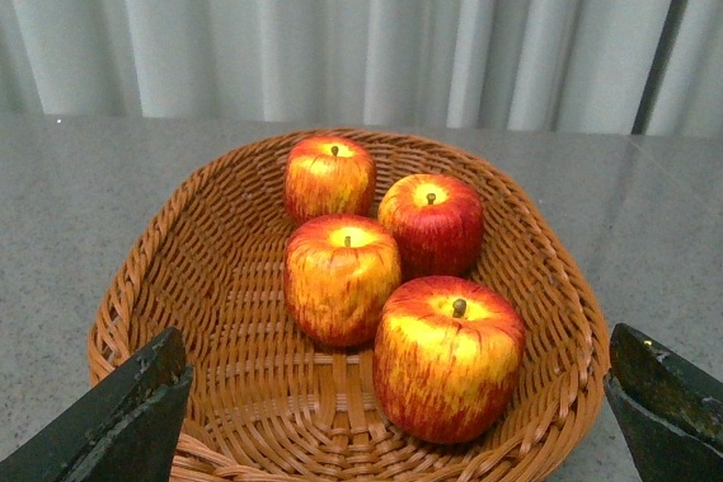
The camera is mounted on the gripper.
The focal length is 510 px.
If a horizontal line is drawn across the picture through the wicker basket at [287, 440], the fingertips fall above it.
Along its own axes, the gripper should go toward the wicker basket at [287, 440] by 3.6 cm to the left and 13.8 cm down.
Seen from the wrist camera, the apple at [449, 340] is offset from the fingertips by 3.2 cm to the right.
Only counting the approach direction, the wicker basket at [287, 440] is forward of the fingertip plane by 7.6 cm.
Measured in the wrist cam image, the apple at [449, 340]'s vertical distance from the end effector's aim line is 7.4 cm down.
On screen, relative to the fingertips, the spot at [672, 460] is lower.
